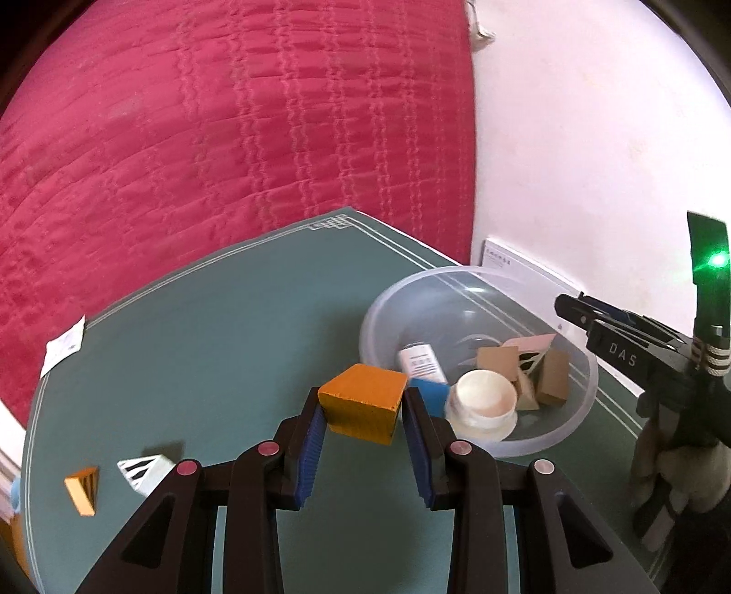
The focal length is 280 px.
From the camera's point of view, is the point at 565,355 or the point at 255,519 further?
the point at 565,355

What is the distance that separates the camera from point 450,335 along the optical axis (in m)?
0.280

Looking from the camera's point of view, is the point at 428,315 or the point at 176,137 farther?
the point at 176,137

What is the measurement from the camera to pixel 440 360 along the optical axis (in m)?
0.254

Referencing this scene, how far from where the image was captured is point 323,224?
526mm

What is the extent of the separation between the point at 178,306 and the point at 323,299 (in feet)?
0.776

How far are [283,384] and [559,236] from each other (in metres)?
0.821

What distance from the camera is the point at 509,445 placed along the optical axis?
154mm

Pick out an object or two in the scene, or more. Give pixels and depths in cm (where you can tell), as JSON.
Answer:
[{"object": "orange block", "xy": [363, 405], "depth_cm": 9.7}, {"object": "green desk", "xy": [219, 342], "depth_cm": 29.8}, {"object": "small orange wedge", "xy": [82, 489]}, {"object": "white round lid", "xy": [486, 396], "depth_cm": 19.6}, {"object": "paper slip", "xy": [63, 348]}, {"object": "clear plastic bowl", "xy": [580, 411]}]

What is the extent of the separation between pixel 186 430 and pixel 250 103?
0.553 m

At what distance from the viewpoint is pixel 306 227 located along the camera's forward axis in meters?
0.523

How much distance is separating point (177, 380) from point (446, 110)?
0.860 m

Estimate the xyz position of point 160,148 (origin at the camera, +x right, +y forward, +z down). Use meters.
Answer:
(-0.384, 0.340, -0.320)

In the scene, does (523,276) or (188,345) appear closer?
(188,345)

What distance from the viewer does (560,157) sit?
1.756 ft

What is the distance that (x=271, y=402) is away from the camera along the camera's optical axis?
0.236 meters

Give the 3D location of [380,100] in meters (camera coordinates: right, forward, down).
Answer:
(0.031, 0.514, -0.519)

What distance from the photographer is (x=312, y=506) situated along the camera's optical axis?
0.544ft
